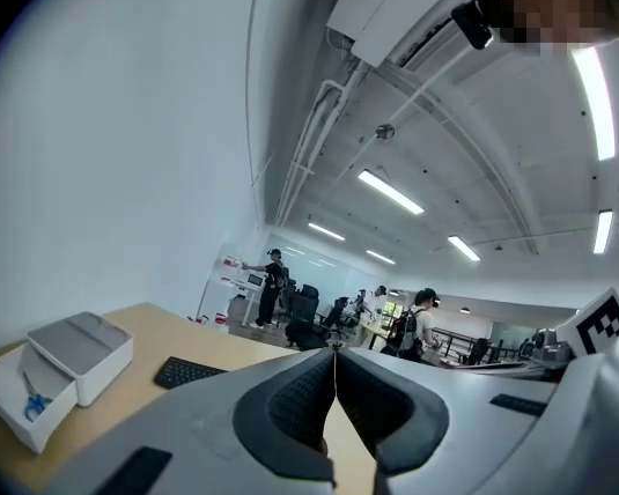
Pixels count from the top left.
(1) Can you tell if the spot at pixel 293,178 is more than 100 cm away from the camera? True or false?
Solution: True
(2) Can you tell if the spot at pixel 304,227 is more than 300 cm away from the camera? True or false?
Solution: True
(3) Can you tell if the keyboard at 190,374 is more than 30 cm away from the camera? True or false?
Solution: True
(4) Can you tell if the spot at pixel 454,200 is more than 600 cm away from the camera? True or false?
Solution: False
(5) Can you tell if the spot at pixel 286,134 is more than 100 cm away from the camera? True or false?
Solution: True
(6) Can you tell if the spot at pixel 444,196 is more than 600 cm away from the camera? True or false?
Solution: False
